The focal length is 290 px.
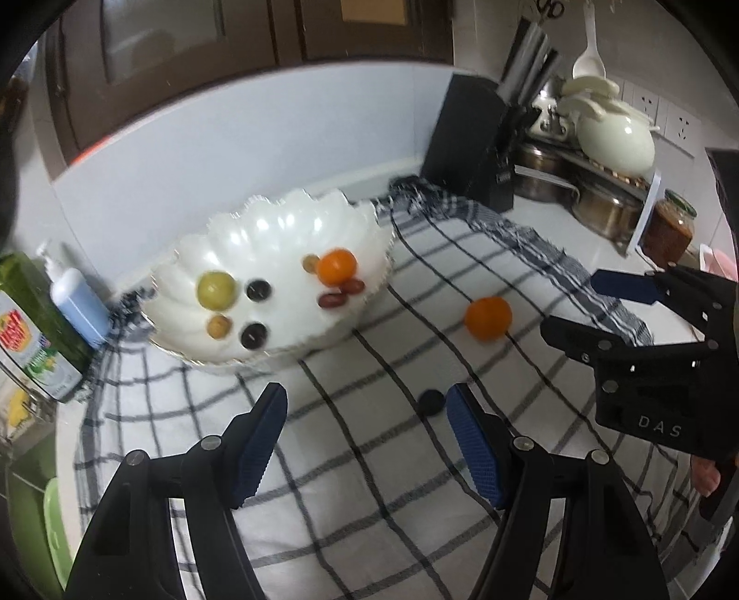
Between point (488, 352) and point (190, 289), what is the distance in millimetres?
347

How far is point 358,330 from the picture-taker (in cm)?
28.1

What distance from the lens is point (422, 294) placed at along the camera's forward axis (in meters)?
0.31

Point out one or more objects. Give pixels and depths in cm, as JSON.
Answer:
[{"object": "white scalloped bowl", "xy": [286, 203], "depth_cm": 37.4}, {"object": "green fruit", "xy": [217, 289], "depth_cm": 27.7}, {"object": "loose orange", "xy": [488, 318], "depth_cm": 24.1}, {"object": "small dark fruit", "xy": [431, 401], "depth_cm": 21.1}]

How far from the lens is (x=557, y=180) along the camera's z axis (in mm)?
408

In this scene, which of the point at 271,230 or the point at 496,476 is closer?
the point at 496,476

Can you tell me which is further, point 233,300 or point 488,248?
point 488,248

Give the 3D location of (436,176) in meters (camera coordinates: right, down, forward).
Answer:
(0.118, -0.221, 0.466)

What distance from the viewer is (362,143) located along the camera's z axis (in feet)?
1.41

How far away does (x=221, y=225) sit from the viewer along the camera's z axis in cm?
34.9

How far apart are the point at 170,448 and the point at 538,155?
2.237ft

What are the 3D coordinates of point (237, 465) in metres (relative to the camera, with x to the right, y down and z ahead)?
(-0.037, 0.045, 0.063)

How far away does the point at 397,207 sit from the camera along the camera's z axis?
1.455 feet

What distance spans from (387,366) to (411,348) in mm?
30

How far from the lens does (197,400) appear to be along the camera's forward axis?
0.751 feet

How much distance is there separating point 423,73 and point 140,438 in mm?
675

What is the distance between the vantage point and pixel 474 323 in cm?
24.9

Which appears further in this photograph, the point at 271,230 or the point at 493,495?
the point at 271,230
